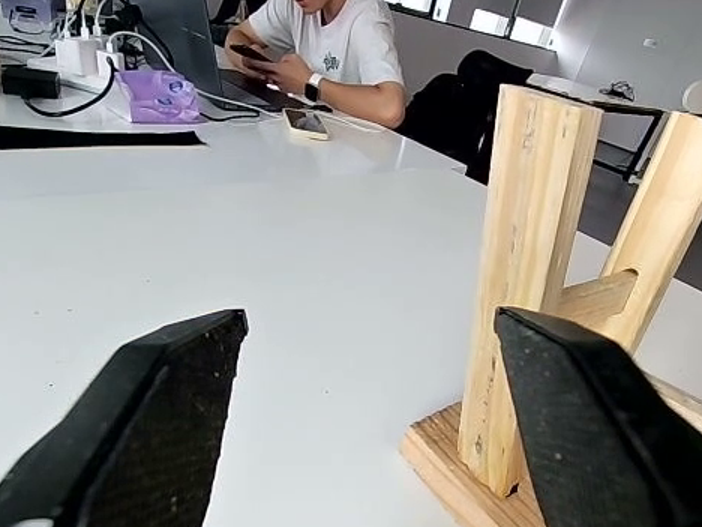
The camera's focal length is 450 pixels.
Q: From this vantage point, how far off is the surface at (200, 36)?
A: Roughly 87.2 centimeters from the viewpoint.
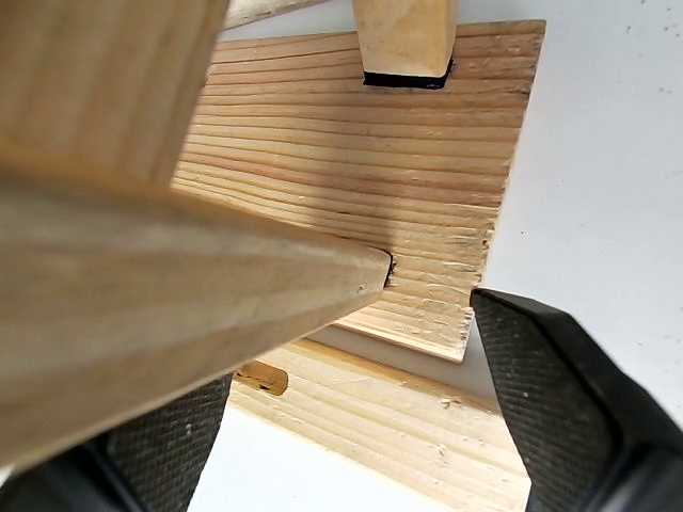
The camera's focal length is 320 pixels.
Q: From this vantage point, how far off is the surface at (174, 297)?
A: Roughly 4.3 centimeters from the viewpoint.
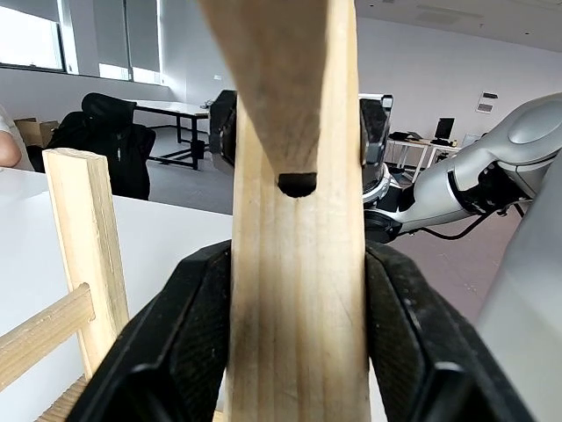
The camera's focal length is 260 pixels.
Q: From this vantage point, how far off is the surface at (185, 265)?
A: Roughly 7.4 centimeters from the viewpoint.
